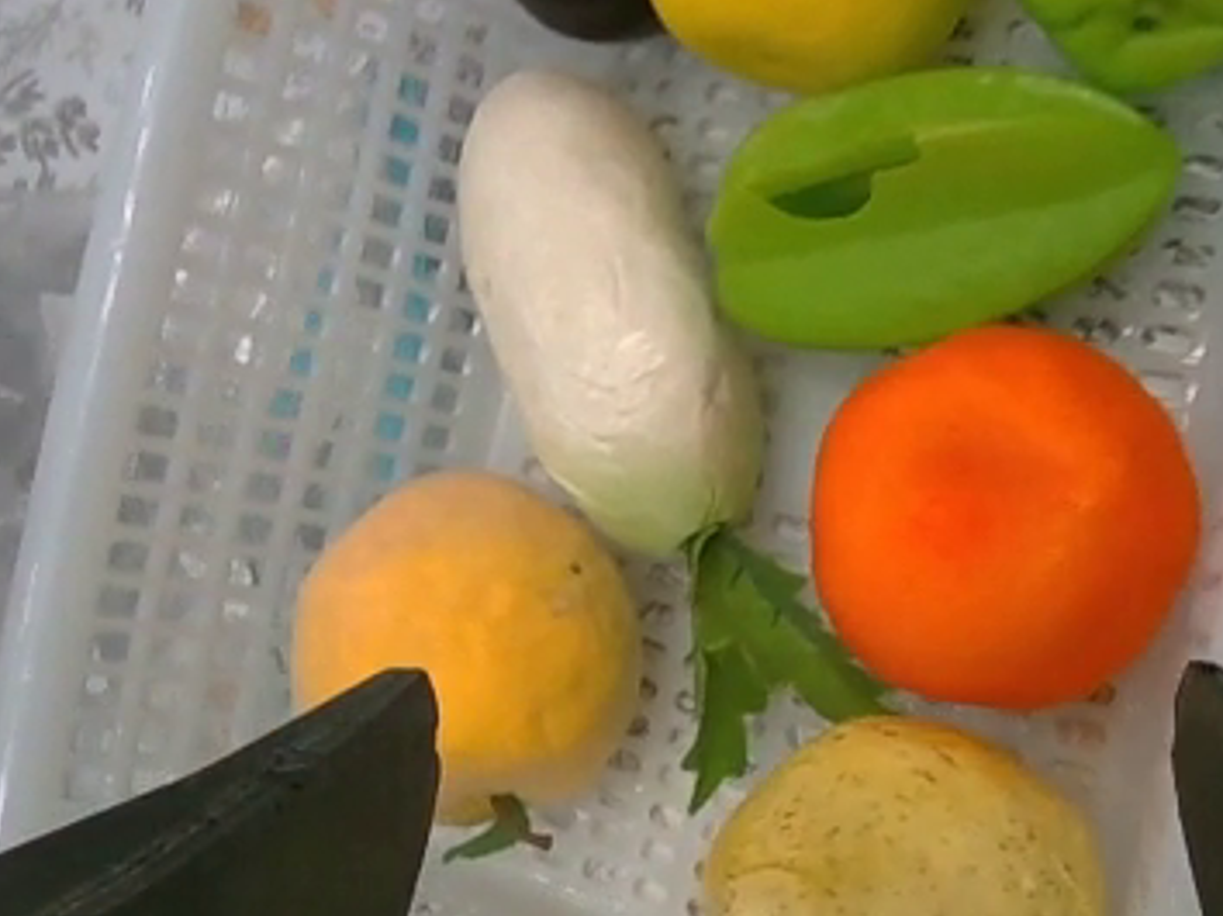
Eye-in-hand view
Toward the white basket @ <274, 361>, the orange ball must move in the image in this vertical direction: up.
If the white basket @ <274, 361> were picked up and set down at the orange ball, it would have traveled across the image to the right.
